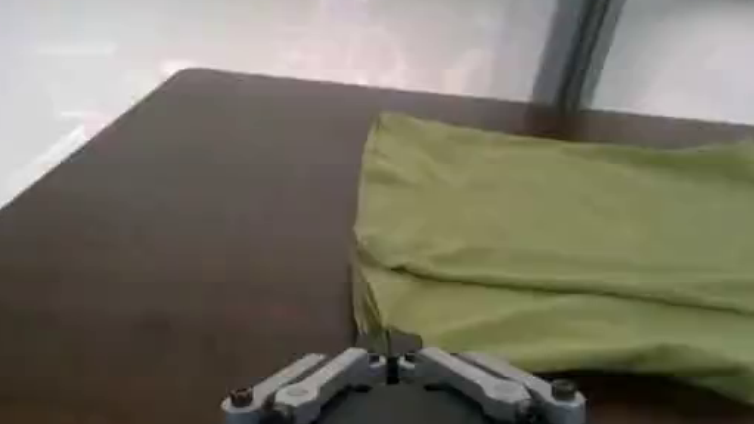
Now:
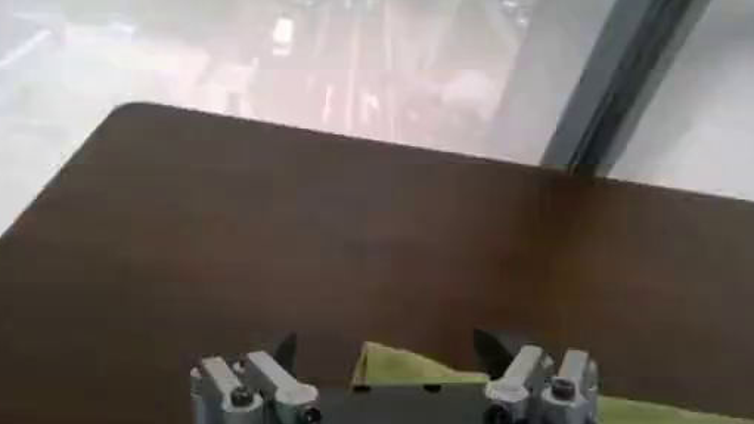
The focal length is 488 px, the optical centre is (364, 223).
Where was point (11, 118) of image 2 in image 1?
[79, 111]
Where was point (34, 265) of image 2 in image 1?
[122, 137]
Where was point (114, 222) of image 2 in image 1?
[176, 119]
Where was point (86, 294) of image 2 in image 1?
[160, 150]
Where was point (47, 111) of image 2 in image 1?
[109, 102]
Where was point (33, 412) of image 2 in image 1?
[131, 196]
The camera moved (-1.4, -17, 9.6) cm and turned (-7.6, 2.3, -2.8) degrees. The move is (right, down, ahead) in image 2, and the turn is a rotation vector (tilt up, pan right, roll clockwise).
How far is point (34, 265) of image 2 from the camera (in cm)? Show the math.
Same point in image 1: (122, 137)
Lens distortion: small
With the camera's turn undone = (122, 137) rotated by (7.6, -2.3, 2.8) degrees = (94, 53)
Parallax in y = 53 - 265 = -212 px
Pixels from centre = 53 - 223 = -170 px
Depth = (focal length · move down - pixels from centre · move ahead) / parallax = (488 · (-17) - (-170) · 9.6) / (-212) = (-8296 - (-1632)) / (-212) = -6664 / (-212) = 31.4 cm
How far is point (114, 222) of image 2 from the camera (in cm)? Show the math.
Same point in image 1: (176, 119)
Lens distortion: small
With the camera's turn undone = (176, 119) rotated by (7.6, -2.3, 2.8) degrees = (152, 36)
Parallax in y = 36 - 222 = -186 px
Pixels from centre = 36 - 223 = -187 px
Depth = (focal length · move down - pixels from centre · move ahead) / parallax = (488 · (-17) - (-187) · 9.6) / (-186) = (-8296 - (-1795.2)) / (-186) = -6500.8 / (-186) = 35.0 cm
